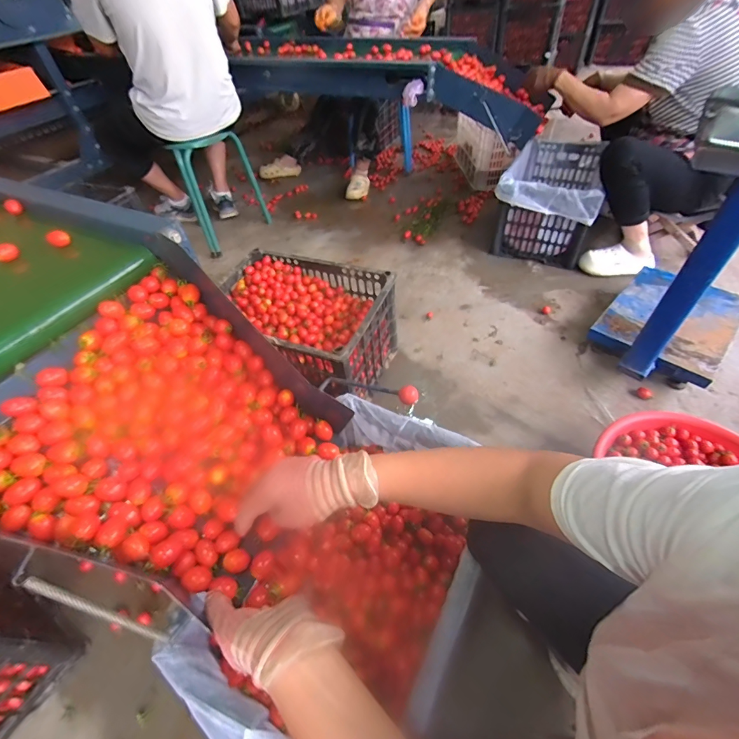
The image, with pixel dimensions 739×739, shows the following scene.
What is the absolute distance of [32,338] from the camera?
0.48m

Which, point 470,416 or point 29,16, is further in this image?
point 29,16

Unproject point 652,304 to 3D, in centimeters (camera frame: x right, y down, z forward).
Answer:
(84.8, -19.4, 110.1)

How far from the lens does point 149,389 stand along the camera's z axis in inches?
19.80

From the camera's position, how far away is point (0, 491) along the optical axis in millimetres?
406

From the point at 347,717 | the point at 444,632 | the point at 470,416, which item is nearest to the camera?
the point at 347,717

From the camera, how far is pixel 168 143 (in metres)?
1.38

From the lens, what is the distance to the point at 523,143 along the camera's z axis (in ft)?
4.16

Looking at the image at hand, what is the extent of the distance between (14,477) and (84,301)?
0.786 ft

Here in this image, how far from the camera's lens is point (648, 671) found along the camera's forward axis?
8.62 inches

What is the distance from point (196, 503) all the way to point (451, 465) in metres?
0.32

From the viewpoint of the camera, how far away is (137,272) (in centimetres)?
57.4

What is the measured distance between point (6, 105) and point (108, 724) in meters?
2.26

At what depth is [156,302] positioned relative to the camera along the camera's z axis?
56.3 cm

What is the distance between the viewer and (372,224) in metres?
1.65

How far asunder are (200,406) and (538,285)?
122.8 centimetres

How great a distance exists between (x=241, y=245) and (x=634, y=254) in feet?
5.26

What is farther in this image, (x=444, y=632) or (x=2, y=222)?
(x=2, y=222)

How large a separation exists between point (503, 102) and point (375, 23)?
2.927 feet

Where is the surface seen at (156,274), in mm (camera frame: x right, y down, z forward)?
(-333, -149, 574)

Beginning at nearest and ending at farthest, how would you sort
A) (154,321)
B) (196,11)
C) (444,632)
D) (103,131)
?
1. (444,632)
2. (154,321)
3. (196,11)
4. (103,131)

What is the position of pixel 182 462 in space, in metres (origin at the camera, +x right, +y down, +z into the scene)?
(-0.238, 0.118, 0.469)

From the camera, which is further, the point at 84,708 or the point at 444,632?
the point at 84,708
